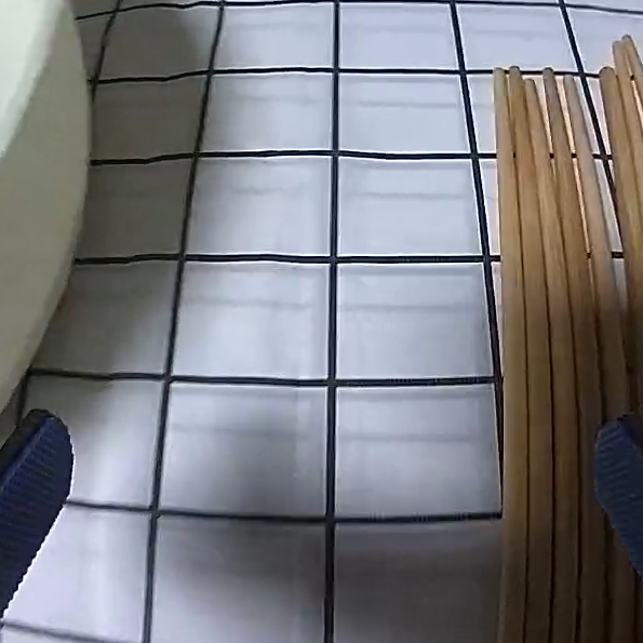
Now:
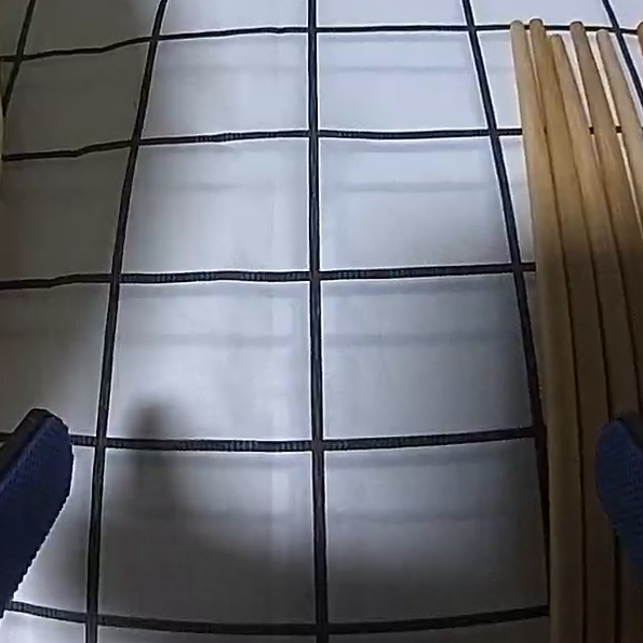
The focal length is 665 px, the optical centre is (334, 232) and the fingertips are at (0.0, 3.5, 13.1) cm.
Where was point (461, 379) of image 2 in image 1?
[442, 339]
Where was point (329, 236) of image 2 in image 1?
[345, 230]
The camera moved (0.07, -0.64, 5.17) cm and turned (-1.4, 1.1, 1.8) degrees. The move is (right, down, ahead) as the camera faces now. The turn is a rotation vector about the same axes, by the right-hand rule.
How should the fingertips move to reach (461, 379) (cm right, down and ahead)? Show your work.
In image 1: (442, 339)
Lens distortion: small
With the camera's turn undone = (442, 339) rotated by (1.4, -1.1, -1.8) degrees = (432, 319)
Parallax in y = 319 - 379 = -60 px
Pixels from centre = 319 - 232 = 87 px
Depth = (focal length * move down - pixels from centre * move ahead) / parallax = (665 * (-0.64) - 87 * 5.17) / (-60) = (-425.6 - 449.79) / (-60) = -875.39 / (-60) = 14.6 cm
Right of the camera = (x - centre x) * depth / focal length = (461 - 334) * 14.6 / 665 = 2.8 cm
Down from the camera = (y - centre y) * depth / focal length = (379 - 232) * 14.6 / 665 = 3.2 cm
From the fingertips = (right, down, depth) - fingertips = (2.8, 3.2, 14.6) - (0.0, 3.5, 13.1) = (2.8, -0.3, 1.5) cm
Between the fingers? maybe
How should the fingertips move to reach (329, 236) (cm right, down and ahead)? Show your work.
In image 1: (345, 230)
Lens distortion: small
With the camera's turn undone = (345, 230) rotated by (1.4, -1.1, -1.8) degrees = (332, 214)
Parallax in y = 214 - 236 = -22 px
Pixels from centre = 214 - 232 = -18 px
Depth = (focal length * move down - pixels from centre * move ahead) / parallax = (665 * (-0.64) - (-18) * 5.17) / (-22) = (-425.6 - (-93.06)) / (-22) = -332.54 / (-22) = 15.1 cm
Right of the camera = (x - centre x) * depth / focal length = (329 - 334) * 15.1 / 665 = -0.1 cm
Down from the camera = (y - centre y) * depth / focal length = (236 - 232) * 15.1 / 665 = 0.1 cm
From the fingertips = (right, down, depth) - fingertips = (-0.1, 0.1, 15.1) - (0.0, 3.5, 13.1) = (-0.1, -3.4, 2.0) cm
Between the fingers? no
